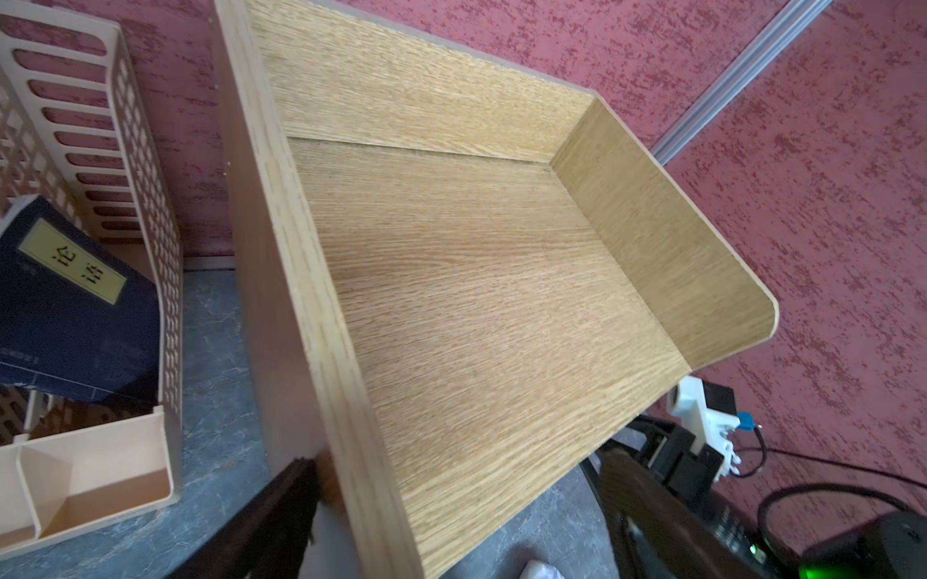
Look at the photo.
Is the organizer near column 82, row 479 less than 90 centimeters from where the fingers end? Yes.
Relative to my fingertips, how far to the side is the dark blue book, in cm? My estimate is 34.9 centimeters to the left.
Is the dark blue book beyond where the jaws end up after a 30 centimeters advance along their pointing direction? No.
